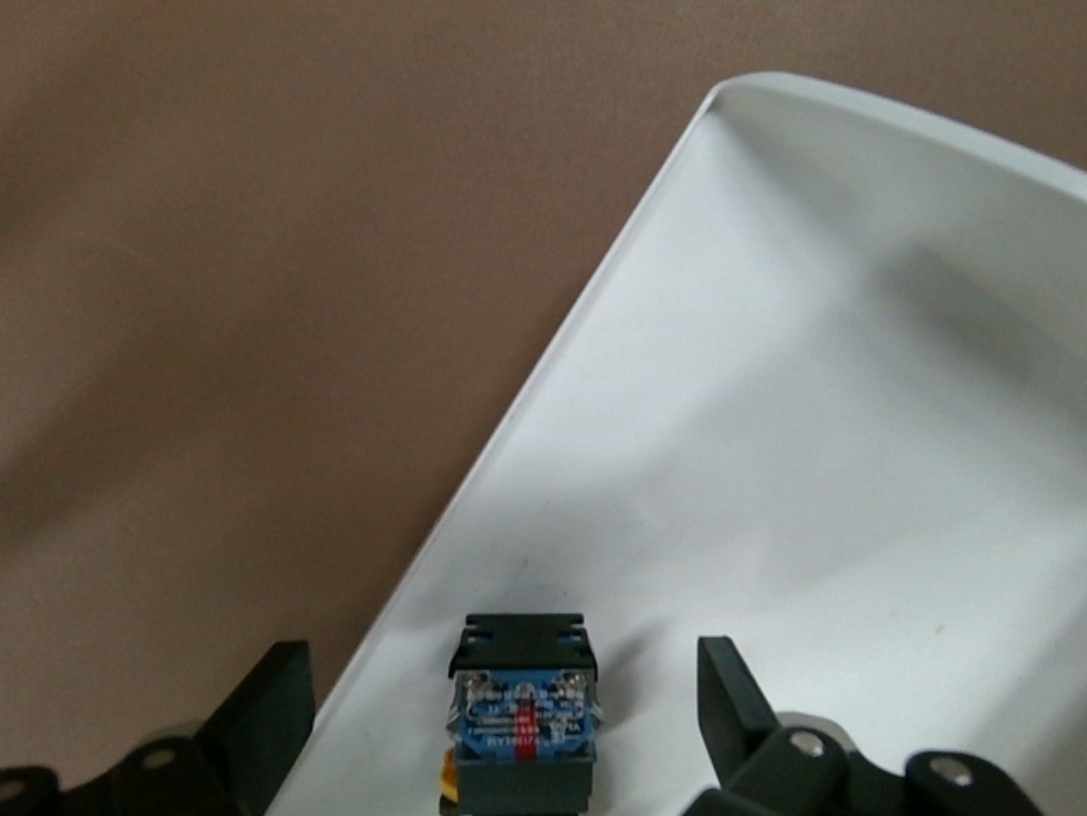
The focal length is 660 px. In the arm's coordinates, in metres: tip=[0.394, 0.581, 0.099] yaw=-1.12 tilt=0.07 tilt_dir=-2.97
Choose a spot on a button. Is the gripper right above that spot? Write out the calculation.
Button: pixel (522, 716)
Going straight down, the gripper lands at: (504, 650)
Error right in the picture ≈ 0.005 m
Error up in the picture ≈ -0.013 m
Picture right, in the arm's axes = (cos(yaw), sin(yaw)) = (cos(-1.12), sin(-1.12)) = (0.436, -0.900)
Picture up, in the arm's axes = (-sin(yaw), cos(yaw)) = (0.900, 0.436)
Move = error right × picture right + error up × picture up = 0.005 × (0.436, -0.900) + (-0.013) × (0.900, 0.436) = (-0.010, -0.010) m
Target = tip + move = (0.394, 0.581) + (-0.010, -0.010) = (0.384, 0.571) m
Length of the move = √((-0.010)² + (-0.010)²) = 0.014 m
Lined up (within 0.02 m)? 0.014 < 0.02, so yes
